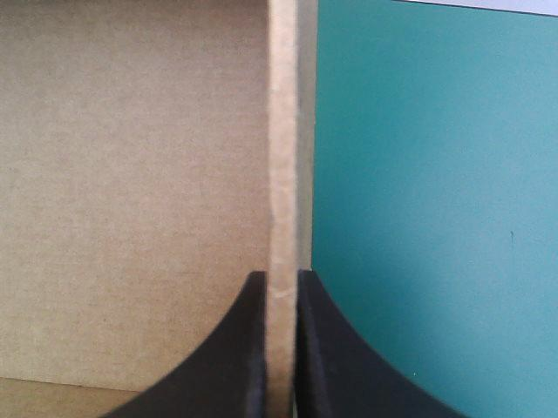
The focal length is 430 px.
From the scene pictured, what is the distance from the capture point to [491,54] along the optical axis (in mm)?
405

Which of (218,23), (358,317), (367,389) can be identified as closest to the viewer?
(367,389)

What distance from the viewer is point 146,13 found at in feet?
0.564

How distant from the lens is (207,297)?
179 millimetres

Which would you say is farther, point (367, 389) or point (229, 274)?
point (229, 274)

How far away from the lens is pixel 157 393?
0.065m

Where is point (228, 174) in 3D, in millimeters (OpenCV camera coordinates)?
(-20, -6, 174)

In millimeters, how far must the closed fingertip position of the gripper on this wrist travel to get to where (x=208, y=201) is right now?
67

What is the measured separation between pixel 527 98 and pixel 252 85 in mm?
312

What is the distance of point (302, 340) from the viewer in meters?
0.092

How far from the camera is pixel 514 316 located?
32.7 centimetres

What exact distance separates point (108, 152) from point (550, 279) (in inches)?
12.72

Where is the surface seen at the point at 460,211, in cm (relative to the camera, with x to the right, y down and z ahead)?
(15.5, 1.9, 36.7)

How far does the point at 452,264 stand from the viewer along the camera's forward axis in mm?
355

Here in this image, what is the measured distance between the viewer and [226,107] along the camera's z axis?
0.562 feet

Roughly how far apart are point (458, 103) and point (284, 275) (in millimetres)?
372

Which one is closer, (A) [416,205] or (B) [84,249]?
(B) [84,249]

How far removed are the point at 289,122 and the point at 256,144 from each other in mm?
94

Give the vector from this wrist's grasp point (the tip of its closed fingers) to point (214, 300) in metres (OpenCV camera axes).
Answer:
(-0.028, 0.014, 0.056)

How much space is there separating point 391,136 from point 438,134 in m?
0.042

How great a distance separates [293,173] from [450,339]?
312 millimetres

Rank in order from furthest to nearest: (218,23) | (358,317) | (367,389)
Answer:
(358,317), (218,23), (367,389)

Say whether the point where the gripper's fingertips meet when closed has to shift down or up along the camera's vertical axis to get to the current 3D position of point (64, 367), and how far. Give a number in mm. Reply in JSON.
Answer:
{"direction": "down", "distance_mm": 45}

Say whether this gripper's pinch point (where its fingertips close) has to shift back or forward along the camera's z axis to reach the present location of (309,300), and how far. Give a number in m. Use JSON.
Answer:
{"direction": "back", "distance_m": 0.023}

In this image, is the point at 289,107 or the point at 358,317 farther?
the point at 358,317

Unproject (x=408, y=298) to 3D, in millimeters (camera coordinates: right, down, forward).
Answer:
(108, 91, 357)

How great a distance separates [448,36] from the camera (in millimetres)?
427
